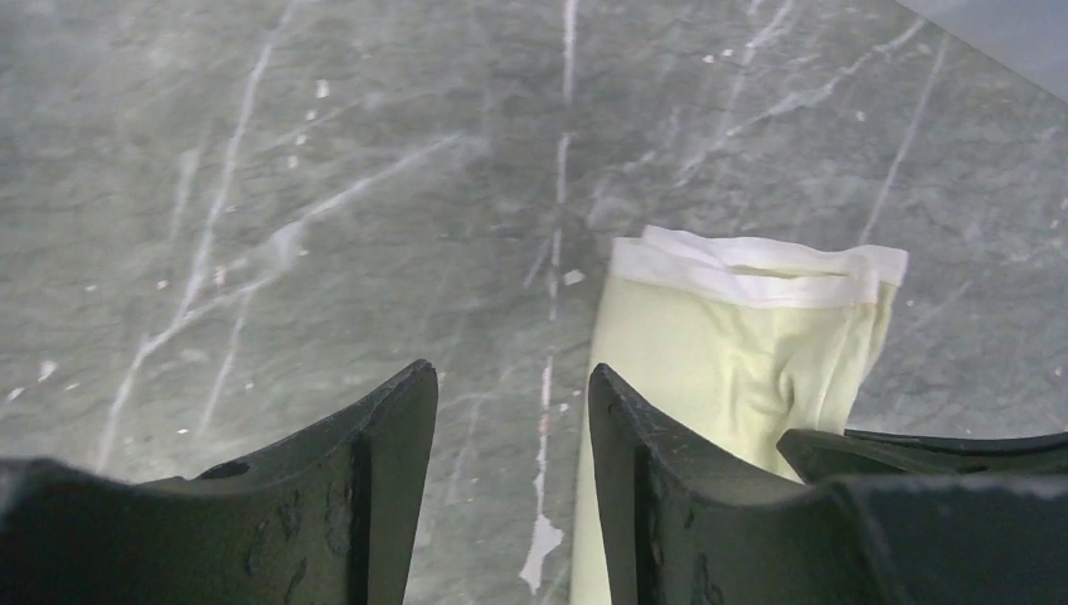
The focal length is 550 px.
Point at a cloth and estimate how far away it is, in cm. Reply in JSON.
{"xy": [743, 320], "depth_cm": 26.4}
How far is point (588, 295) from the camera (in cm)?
25.1
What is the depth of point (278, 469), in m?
0.075
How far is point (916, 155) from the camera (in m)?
0.294
